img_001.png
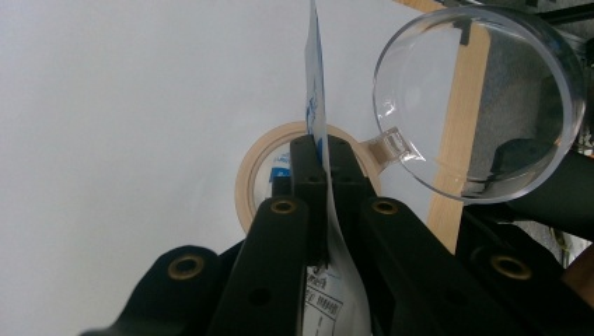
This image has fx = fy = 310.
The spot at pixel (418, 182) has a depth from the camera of 27.7 cm.
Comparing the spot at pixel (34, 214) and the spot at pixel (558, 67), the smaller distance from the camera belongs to the spot at pixel (558, 67).
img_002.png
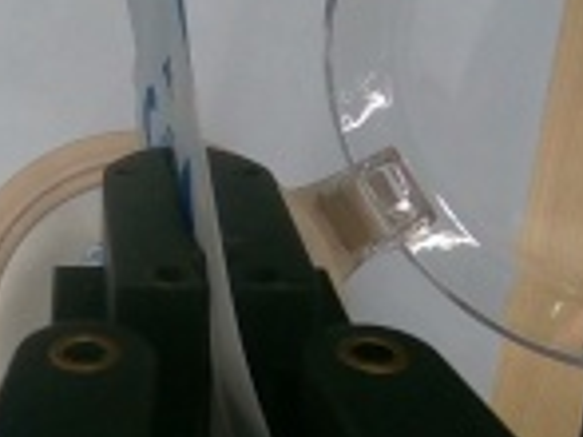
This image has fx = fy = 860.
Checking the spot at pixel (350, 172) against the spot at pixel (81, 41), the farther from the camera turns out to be the spot at pixel (81, 41).
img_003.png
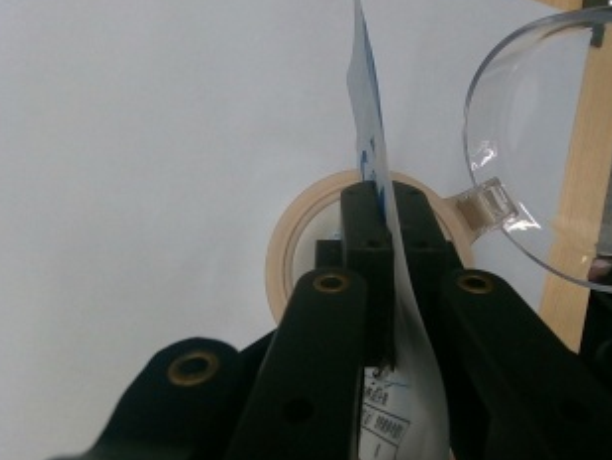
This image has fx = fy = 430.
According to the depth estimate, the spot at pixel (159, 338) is 24.2 cm from the camera.
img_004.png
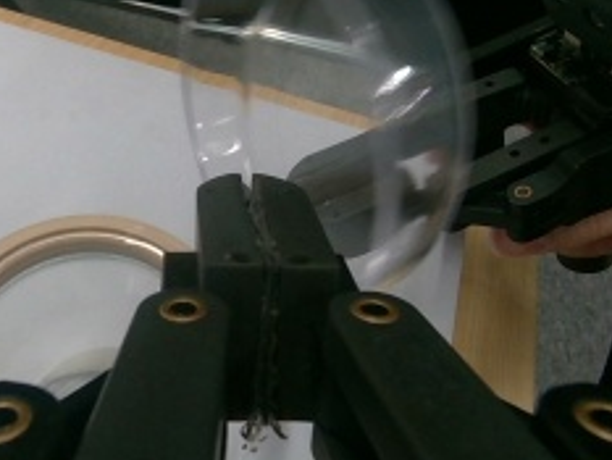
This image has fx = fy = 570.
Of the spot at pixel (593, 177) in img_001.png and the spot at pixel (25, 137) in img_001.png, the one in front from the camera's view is the spot at pixel (25, 137) in img_001.png.
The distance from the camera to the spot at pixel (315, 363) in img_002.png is 7.8 cm.
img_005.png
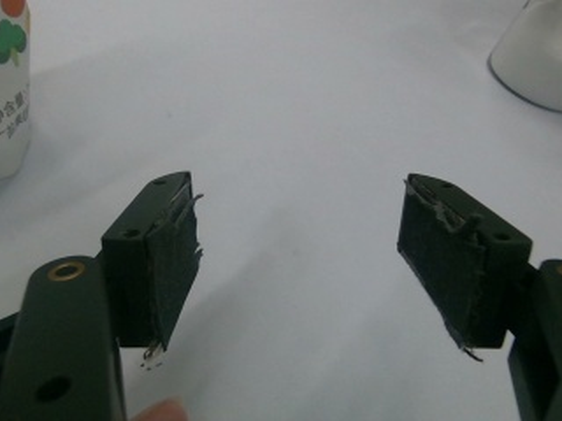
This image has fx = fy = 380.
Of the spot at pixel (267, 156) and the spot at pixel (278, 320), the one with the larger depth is the spot at pixel (267, 156).
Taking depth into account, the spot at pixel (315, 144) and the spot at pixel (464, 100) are 12.8 cm apart.
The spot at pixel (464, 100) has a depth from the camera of 25.9 cm.
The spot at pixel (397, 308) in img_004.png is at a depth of 8.2 cm.
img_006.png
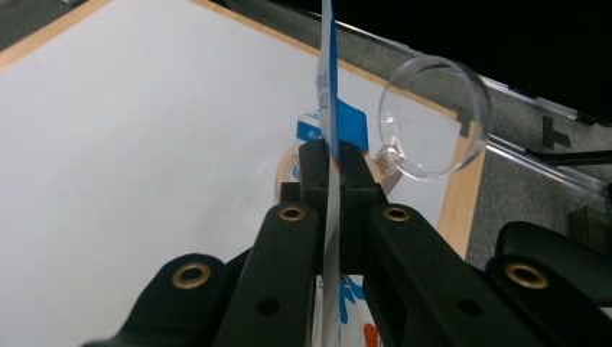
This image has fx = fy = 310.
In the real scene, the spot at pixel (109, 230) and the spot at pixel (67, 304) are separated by 6.4 cm, point to point.
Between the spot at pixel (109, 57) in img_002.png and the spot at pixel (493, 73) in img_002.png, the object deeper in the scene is the spot at pixel (493, 73) in img_002.png.
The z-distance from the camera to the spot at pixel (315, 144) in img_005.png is 20.0 cm.
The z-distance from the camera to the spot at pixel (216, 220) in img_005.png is 15.9 cm.
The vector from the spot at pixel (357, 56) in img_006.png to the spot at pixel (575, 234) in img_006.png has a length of 106.1 cm.
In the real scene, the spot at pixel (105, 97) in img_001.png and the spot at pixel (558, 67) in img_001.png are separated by 28.1 cm, point to point.
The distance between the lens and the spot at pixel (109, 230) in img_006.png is 28.1 cm.
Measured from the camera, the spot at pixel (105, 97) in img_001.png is 24.5 cm away.
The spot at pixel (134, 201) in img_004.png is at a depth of 28.9 cm.
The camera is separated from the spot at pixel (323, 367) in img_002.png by 7.7 cm.
